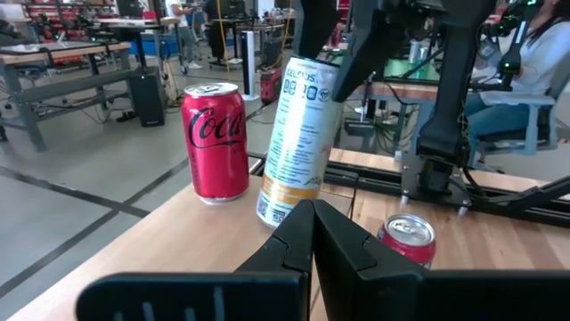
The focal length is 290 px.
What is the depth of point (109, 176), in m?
2.32
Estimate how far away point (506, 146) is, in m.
1.64
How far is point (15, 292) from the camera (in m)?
1.37
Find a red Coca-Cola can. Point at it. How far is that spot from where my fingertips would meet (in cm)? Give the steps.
Where the fingertips would meet: pixel (313, 213), depth: about 11.0 cm
Red Coca-Cola can: pixel (212, 105), depth: about 28.2 cm
Forward = object depth - fingertip depth = 28.2 - 11.0 = 17.2 cm
Right of the fingertips: about -8.3 cm
Down from the fingertips: about -7.5 cm
Distance = sqrt(forward^2 + right^2 + down^2) = sqrt(17.2^2 + (-8.3)^2 + (-7.5)^2) = 20.5 cm
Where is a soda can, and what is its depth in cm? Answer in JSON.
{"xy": [307, 117], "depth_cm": 24.3}
